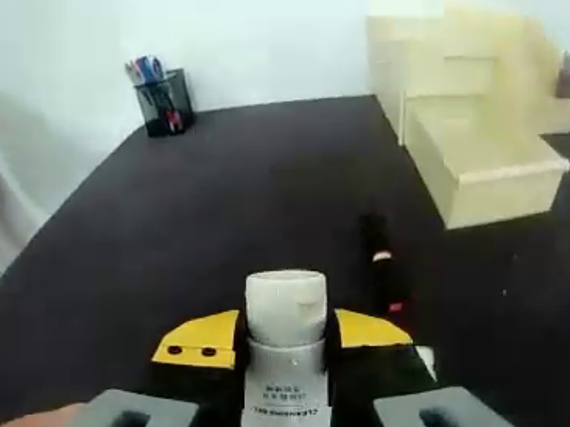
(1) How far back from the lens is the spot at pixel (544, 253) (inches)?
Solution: 8.6 in.
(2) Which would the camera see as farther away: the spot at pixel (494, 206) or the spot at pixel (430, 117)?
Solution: The spot at pixel (430, 117).
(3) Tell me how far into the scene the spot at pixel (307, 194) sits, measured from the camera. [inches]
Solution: 13.4 in.
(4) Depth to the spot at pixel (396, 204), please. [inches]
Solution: 12.1 in.
